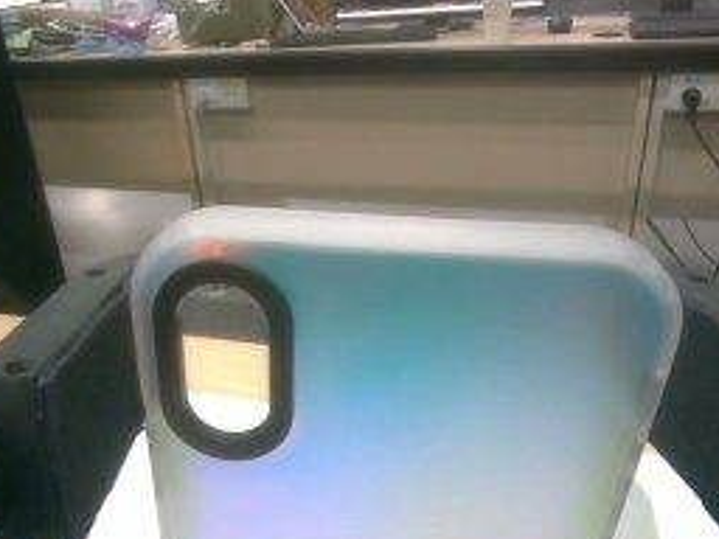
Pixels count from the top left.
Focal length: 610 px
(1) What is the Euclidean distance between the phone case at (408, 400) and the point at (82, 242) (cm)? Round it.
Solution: Around 257 cm, point to point.
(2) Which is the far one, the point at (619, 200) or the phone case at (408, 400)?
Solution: The point at (619, 200) lies farther out.
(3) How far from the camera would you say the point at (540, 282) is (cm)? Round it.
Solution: I'd estimate 8 cm.
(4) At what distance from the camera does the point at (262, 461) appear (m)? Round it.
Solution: Somewhere near 0.09 m.
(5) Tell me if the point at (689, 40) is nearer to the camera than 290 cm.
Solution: Yes
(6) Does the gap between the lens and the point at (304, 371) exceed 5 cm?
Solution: Yes
